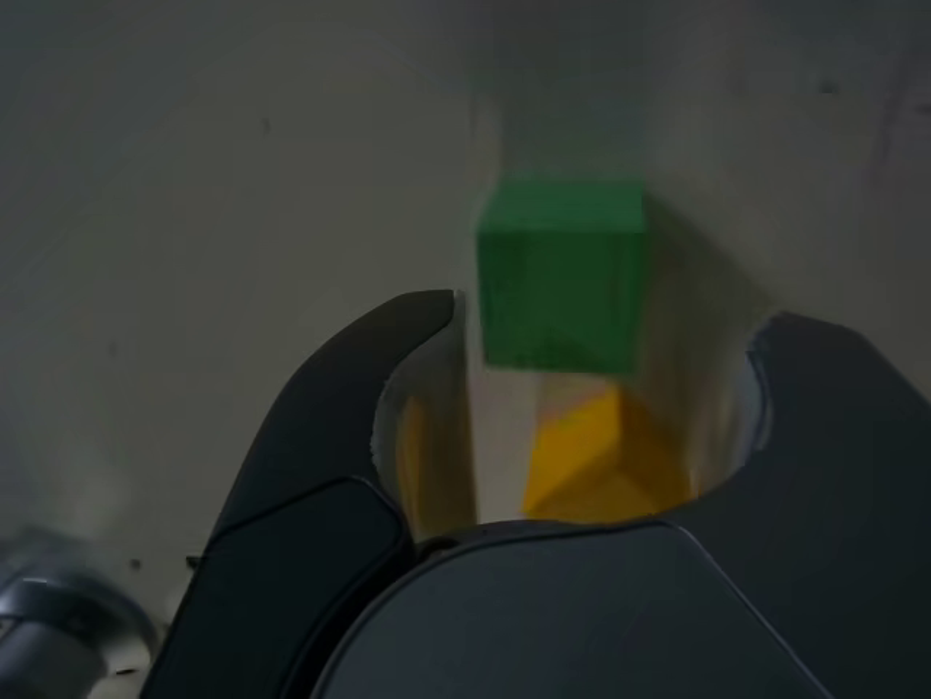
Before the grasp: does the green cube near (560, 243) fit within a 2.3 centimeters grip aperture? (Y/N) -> N
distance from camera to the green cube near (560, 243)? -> 4.7 inches
